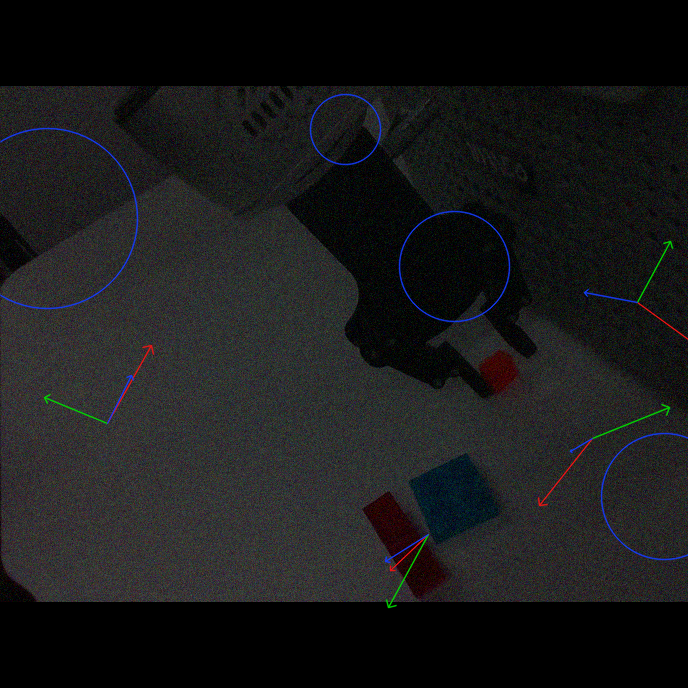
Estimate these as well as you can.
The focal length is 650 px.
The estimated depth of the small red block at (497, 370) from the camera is 330 millimetres.
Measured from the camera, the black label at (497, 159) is 291 millimetres away.
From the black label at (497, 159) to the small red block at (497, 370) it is 103 millimetres.
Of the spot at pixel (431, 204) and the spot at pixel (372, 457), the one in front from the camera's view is the spot at pixel (372, 457).
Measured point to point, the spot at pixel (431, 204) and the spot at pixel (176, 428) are 216 millimetres apart.
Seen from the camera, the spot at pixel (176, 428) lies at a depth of 416 millimetres.
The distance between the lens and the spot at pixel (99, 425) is 449 millimetres.
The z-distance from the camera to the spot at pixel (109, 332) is 525 millimetres.
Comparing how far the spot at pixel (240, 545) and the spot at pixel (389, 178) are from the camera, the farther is the spot at pixel (240, 545).
